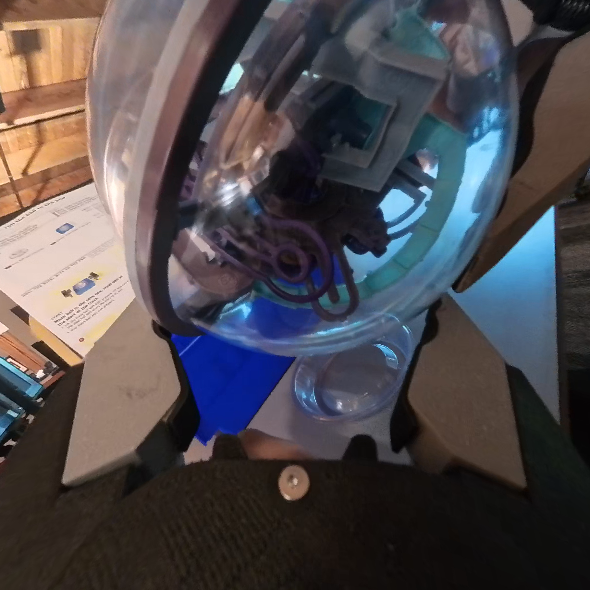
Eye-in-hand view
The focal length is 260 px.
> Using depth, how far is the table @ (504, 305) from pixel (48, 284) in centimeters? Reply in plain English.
Going straight from the table @ (504, 305) to pixel (48, 284) covers 60.2 centimetres.
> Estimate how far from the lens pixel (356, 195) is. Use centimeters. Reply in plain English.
By my estimate, pixel (356, 195) is 7.1 centimetres from the camera.
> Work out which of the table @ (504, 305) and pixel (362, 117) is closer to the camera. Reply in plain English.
Looking at the table @ (504, 305) and pixel (362, 117), what sits nearer the lens is pixel (362, 117).
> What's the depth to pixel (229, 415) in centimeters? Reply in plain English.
Seen from the camera, pixel (229, 415) lies at a depth of 24.7 centimetres.
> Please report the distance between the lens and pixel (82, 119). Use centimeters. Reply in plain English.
From the viewpoint of this photo, pixel (82, 119) is 425.0 centimetres away.
